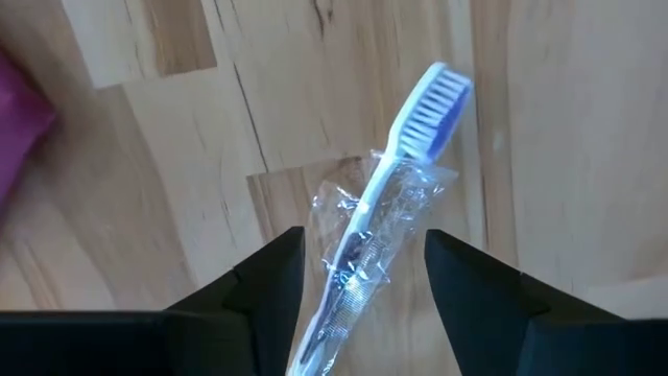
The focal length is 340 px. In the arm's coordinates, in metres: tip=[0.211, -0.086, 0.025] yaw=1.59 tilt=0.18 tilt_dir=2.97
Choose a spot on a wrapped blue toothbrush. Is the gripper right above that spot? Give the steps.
Wrapped blue toothbrush: at (388, 198)
Where the gripper would land: (360, 229)
Offset right in the picture ≈ 0.011 m
Offset up in the picture ≈ 0.012 m
Picture right, in the arm's axes = (cos(yaw), sin(yaw)) = (cos(1.59), sin(1.59)) = (-0.019, 1.000)
Picture up, in the arm's axes = (-sin(yaw), cos(yaw)) = (-1.000, -0.019)
Move = offset right × picture right + offset up × picture up = 0.011 × (-0.019, 1.000) + 0.012 × (-1.000, -0.019) = (-0.012, 0.011) m
New position = tip + move = (0.211, -0.086) + (-0.012, 0.011) = (0.199, -0.075) m
Length of the move = √((-0.012)² + 0.011²) = 0.016 m
Lined up (within 0.02 m)? 0.016 < 0.02, so yes
